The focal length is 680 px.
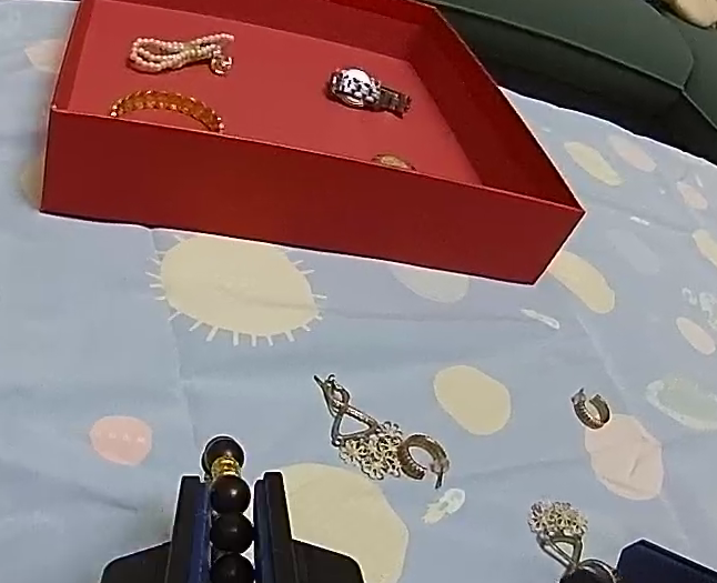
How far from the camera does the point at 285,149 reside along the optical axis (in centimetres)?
25.7

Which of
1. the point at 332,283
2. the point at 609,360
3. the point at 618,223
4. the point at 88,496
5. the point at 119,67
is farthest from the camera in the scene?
the point at 618,223

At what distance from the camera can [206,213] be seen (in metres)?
0.272

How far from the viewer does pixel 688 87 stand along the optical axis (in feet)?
4.027

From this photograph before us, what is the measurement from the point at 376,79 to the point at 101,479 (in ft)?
1.143

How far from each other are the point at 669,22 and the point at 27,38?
129.8 centimetres

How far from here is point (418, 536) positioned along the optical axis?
21.5 centimetres

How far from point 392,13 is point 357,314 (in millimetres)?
284

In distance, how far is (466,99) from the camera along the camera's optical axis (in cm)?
42.3

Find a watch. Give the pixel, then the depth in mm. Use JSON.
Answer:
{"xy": [363, 90], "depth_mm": 410}

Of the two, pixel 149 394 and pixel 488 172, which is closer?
pixel 149 394

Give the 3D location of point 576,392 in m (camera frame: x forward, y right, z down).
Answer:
(0.297, 0.099, 0.044)

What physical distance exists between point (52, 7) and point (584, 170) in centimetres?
38.3

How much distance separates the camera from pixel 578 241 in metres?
0.399

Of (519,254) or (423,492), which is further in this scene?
(519,254)

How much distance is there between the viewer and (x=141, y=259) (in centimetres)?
25.6

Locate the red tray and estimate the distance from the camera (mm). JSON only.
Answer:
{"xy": [300, 222], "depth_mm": 285}

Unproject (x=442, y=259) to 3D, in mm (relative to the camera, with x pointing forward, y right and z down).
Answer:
(317, 39, -15)

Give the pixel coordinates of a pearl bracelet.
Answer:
(180,53)

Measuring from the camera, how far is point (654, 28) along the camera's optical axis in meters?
1.187
